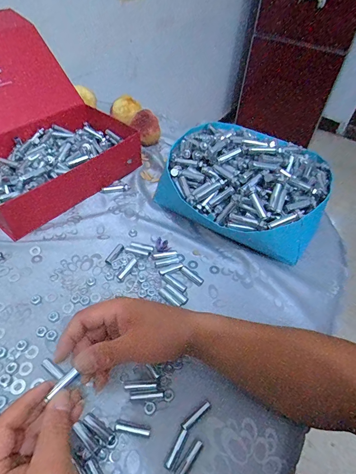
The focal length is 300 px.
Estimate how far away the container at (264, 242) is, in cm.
53.4
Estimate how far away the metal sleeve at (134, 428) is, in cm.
32.8
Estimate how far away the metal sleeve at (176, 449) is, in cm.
32.0
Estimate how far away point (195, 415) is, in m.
0.338
